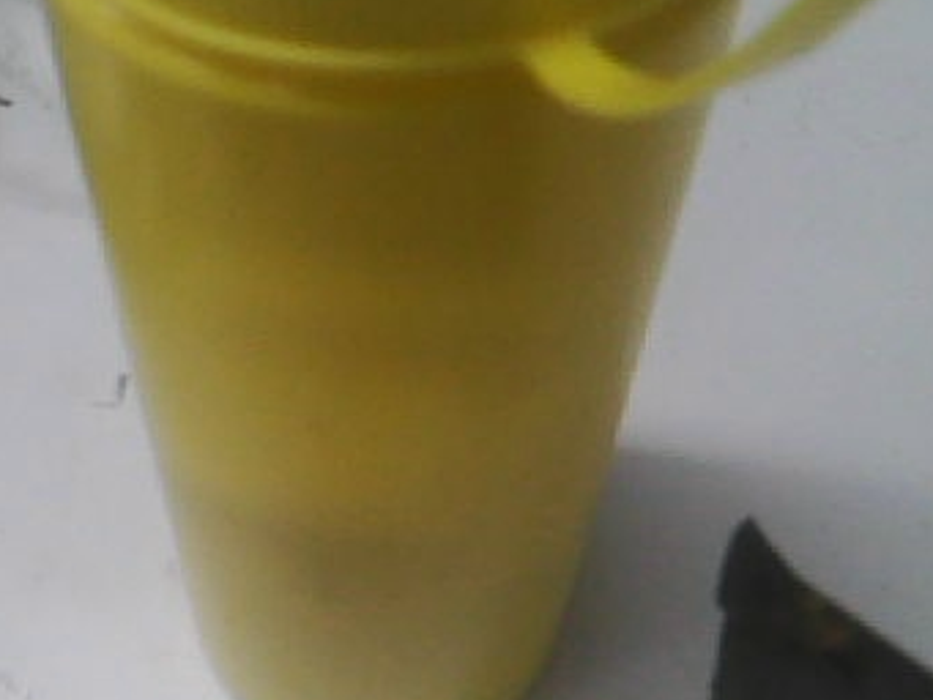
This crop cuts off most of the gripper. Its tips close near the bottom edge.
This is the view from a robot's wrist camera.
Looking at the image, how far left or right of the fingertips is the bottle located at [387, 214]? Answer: Right: 0.5 centimetres.
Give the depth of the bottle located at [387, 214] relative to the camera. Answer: ~10.7 centimetres.
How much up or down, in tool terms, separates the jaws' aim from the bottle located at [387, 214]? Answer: Up: 4.1 centimetres.
